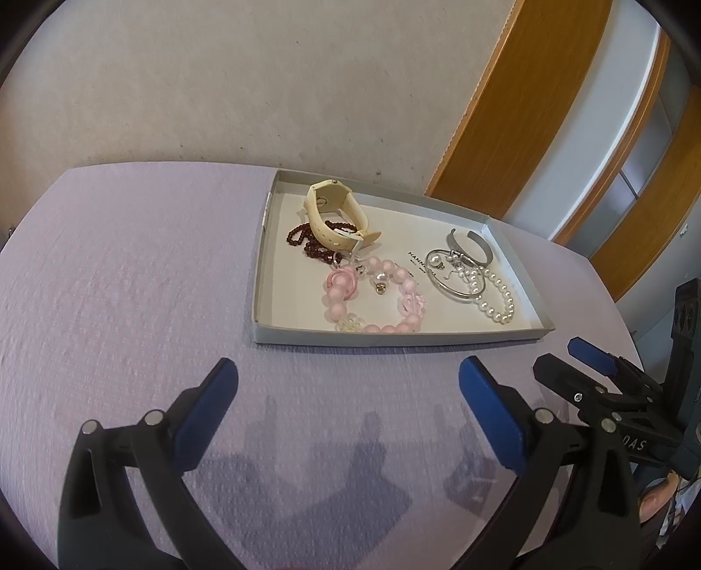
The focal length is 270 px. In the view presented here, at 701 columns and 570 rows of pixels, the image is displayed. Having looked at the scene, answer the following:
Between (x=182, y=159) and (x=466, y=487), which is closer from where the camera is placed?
(x=466, y=487)

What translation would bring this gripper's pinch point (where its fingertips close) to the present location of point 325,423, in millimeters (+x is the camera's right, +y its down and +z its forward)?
(-14, 49, 20)

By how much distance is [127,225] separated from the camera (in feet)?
0.639

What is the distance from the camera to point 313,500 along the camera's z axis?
0.117 m

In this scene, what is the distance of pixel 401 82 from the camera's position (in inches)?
10.10

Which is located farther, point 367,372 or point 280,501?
point 367,372

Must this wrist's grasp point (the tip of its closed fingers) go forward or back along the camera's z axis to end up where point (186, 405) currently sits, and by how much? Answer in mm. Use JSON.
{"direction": "back", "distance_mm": 67}

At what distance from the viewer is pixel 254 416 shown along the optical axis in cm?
14.0

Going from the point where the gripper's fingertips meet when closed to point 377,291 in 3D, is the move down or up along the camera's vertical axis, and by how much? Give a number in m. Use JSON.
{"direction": "up", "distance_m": 0.031}

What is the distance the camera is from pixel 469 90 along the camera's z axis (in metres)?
0.259

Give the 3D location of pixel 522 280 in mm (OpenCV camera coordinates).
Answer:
(216, -7, 286)

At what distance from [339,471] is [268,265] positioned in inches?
6.32

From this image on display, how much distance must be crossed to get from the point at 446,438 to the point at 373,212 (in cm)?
24.4

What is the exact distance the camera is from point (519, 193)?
37.8 cm

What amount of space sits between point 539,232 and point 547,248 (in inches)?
2.20

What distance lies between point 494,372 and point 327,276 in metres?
0.172

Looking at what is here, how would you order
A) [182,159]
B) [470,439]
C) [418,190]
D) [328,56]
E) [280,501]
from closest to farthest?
[280,501], [470,439], [328,56], [182,159], [418,190]

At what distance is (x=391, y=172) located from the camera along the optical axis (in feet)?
1.191

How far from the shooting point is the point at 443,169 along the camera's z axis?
0.348 metres

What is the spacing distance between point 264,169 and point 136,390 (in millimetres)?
285

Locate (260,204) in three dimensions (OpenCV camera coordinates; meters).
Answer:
(-0.092, -0.085, 0.261)

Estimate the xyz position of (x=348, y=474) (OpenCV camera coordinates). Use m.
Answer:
(-0.001, 0.111, 0.132)

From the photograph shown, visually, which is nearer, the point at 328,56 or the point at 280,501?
the point at 280,501

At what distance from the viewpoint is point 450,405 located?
178mm

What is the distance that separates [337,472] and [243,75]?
390 mm

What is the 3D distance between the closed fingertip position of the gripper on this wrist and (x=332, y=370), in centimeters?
4.9

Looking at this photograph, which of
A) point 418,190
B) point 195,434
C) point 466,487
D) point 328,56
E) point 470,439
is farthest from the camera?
point 418,190
